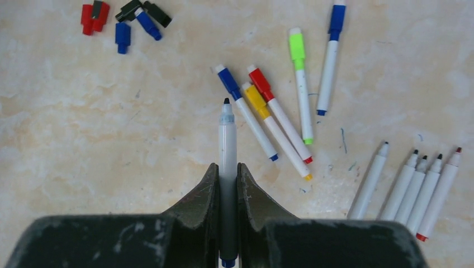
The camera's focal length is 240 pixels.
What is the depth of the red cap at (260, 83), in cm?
24.0
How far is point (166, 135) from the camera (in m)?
0.268
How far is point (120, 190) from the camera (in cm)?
27.8
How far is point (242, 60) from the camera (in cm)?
25.3
